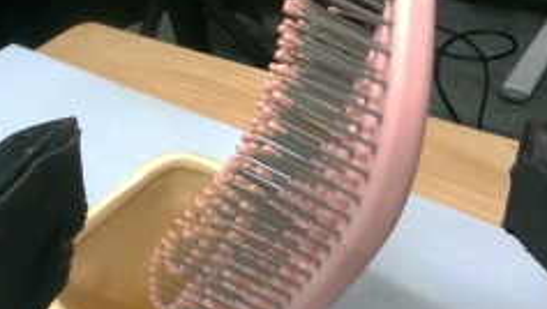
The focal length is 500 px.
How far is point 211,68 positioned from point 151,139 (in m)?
0.128

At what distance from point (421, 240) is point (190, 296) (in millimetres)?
195

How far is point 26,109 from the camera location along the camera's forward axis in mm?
445

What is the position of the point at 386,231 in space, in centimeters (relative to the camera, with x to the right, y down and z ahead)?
(1.9, 1.3, 8.7)

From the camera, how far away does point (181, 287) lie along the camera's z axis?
135 mm

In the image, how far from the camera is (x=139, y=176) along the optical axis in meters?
0.201

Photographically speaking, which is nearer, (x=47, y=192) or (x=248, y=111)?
(x=47, y=192)

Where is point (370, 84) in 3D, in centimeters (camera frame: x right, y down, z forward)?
(1.6, -1.2, 8.6)

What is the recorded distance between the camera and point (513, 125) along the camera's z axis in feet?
4.101

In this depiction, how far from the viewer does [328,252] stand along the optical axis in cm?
9.6

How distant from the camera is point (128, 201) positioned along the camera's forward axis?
0.656 feet

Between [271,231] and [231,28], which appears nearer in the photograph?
[271,231]

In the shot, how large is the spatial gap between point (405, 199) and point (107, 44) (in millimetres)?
535

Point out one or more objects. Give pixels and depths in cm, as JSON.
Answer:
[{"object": "hairbrush", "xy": [356, 141], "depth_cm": 8.7}, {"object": "cup", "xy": [100, 222], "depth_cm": 19.2}]

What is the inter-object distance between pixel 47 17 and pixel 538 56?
131.8 cm

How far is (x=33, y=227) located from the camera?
7.2cm

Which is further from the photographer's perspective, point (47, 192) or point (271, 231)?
point (271, 231)

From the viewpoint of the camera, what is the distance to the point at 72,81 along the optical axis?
47.0cm
